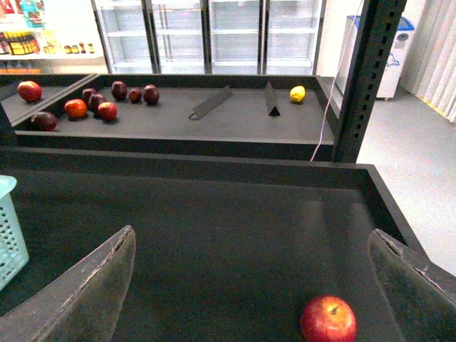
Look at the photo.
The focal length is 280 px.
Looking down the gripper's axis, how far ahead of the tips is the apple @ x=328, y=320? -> about 6.8 in
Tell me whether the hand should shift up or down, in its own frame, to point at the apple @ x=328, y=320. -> down
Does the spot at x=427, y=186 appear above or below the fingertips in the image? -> above
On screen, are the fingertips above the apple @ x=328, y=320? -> yes
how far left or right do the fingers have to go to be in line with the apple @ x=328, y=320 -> right by 5.5 in
